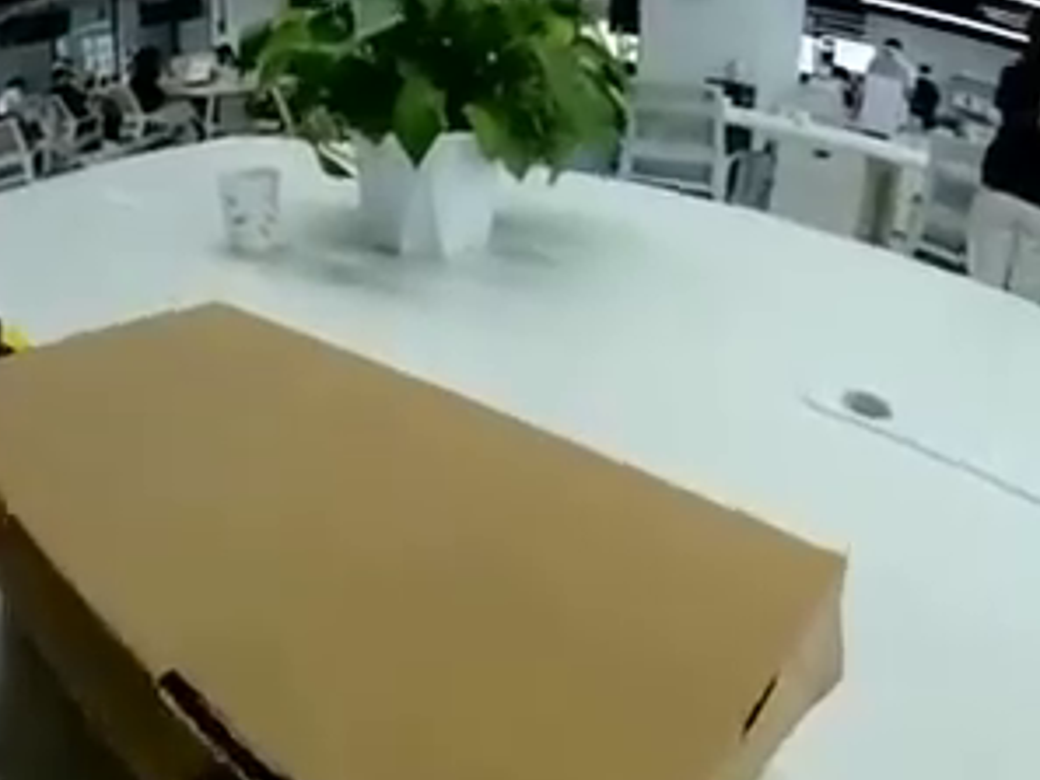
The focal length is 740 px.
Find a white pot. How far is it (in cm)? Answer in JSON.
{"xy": [425, 208], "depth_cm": 69.6}
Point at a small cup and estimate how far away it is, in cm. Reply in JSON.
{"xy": [246, 190], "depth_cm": 73.4}
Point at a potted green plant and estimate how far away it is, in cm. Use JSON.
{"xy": [456, 78], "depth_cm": 59.0}
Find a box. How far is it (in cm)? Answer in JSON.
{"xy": [449, 655], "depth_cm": 12.4}
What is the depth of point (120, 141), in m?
4.584
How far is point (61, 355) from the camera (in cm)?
22.4
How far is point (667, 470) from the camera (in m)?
0.390
